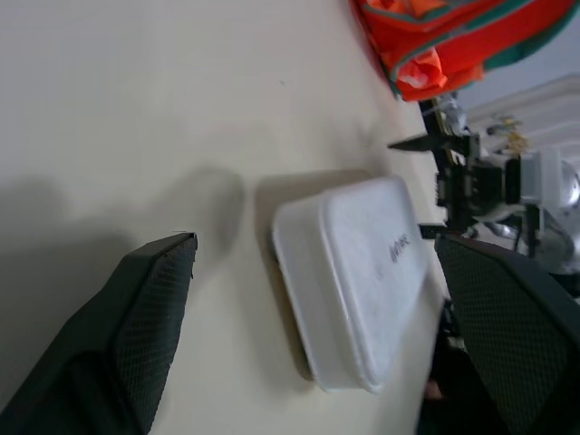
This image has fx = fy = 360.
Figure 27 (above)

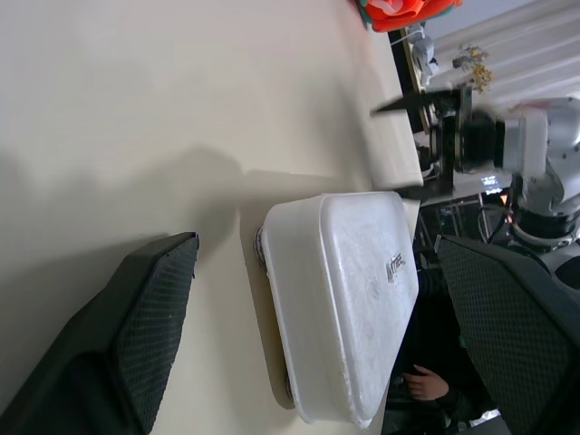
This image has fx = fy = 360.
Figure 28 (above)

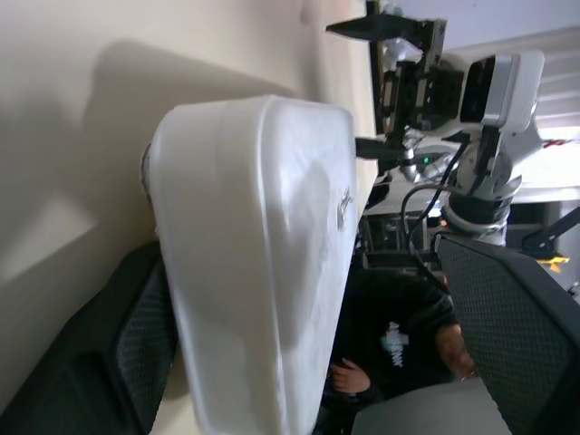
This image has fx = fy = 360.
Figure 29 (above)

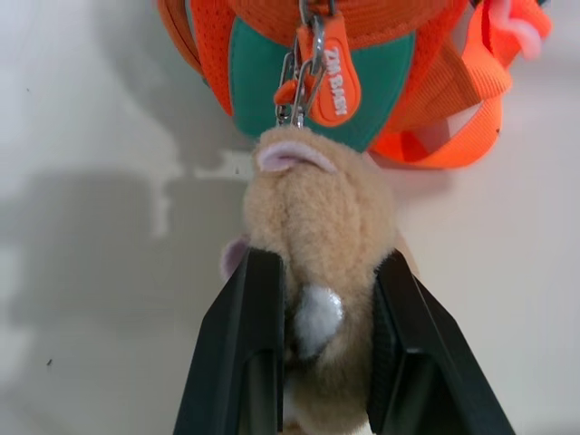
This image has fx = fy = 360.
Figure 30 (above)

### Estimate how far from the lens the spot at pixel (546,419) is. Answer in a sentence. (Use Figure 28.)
The estimated depth of the spot at pixel (546,419) from the camera is 0.061 m.

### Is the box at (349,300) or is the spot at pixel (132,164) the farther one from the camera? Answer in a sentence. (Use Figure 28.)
Out of the box at (349,300) and the spot at pixel (132,164), the one further from the camera is the box at (349,300).

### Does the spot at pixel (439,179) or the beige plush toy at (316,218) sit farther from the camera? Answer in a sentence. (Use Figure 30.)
Of the spot at pixel (439,179) and the beige plush toy at (316,218), the one with the larger depth is the spot at pixel (439,179).

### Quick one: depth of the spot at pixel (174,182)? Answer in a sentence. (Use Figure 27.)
The camera is separated from the spot at pixel (174,182) by 0.117 m.

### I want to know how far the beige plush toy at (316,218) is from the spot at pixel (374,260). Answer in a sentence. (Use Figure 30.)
The actual distance between the beige plush toy at (316,218) and the spot at pixel (374,260) is close to 0.015 m.

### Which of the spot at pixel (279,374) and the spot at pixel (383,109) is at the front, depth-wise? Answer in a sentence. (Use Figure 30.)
Looking at the spot at pixel (279,374) and the spot at pixel (383,109), the camera sits closer to the spot at pixel (279,374).

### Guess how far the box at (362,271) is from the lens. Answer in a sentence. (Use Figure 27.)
Looking through the camera, the box at (362,271) is about 0.151 m away.

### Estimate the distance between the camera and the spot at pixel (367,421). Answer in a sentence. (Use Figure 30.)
The z-distance from the camera to the spot at pixel (367,421) is 0.074 m.

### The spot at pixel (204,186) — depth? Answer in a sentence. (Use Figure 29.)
The scene depth at the spot at pixel (204,186) is 0.064 m.

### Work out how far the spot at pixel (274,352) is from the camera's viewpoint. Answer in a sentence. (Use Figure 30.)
The spot at pixel (274,352) appears at a camera distance of 0.059 m.

